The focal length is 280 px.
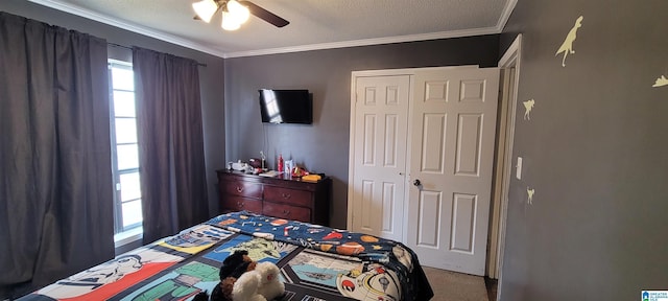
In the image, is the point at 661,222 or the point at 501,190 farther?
the point at 501,190

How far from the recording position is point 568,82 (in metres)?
1.03

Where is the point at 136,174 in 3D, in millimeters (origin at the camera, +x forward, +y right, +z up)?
(2885, -2073, -246)

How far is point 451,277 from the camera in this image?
263 cm

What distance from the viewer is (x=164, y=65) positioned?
291 centimetres

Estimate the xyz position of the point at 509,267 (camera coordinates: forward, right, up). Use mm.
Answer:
(1690, 1080, -715)

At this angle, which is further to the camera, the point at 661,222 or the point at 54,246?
the point at 54,246

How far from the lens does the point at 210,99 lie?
3.61 meters

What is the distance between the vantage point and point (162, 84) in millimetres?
2898

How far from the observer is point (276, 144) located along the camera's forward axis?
3617 mm

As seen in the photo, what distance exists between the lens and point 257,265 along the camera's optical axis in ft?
4.10

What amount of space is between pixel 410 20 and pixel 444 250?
221 centimetres

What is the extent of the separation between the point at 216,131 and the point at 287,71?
1.28m

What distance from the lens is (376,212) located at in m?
3.15

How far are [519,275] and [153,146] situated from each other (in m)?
3.28

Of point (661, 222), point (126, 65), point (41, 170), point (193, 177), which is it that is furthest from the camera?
point (193, 177)

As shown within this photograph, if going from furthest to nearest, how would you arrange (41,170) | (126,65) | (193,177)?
(193,177)
(126,65)
(41,170)

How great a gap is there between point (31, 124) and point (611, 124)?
3.27 m

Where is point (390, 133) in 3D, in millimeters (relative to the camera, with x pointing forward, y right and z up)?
(2988, 618, 187)

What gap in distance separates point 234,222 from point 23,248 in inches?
60.5

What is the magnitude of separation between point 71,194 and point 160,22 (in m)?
1.68

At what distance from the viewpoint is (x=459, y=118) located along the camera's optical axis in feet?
8.48

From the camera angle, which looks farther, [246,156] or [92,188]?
[246,156]
